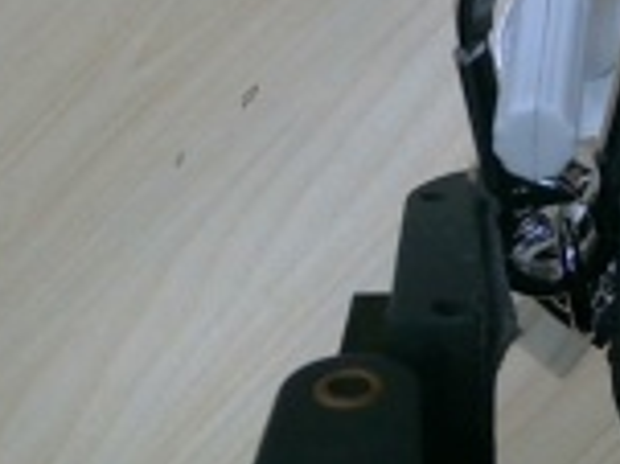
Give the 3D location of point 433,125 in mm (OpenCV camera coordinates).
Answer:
(41, -36, 293)

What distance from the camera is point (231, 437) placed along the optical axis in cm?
31.1

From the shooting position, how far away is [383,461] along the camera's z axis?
2.51 inches

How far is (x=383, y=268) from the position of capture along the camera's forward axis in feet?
0.97

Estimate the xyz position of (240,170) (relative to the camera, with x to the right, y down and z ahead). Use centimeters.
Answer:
(-2.2, -2.1, 31.2)

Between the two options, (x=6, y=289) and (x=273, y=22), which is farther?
(x=6, y=289)

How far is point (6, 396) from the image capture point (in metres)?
0.34

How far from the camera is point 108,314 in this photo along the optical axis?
1.066 ft

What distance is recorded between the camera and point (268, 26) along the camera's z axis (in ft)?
1.02

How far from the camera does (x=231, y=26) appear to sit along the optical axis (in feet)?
1.03

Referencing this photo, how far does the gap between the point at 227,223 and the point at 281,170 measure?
2.6 centimetres

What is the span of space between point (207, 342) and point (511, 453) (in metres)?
0.11

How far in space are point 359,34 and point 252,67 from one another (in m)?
0.04

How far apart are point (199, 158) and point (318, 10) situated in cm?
6.5

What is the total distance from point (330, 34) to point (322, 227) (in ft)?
0.21

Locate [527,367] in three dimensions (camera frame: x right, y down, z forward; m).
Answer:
(0.071, 0.044, 0.283)

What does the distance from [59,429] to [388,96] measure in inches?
6.32

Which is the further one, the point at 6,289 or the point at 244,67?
the point at 6,289

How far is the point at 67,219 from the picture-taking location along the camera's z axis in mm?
330

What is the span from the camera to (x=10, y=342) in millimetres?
336
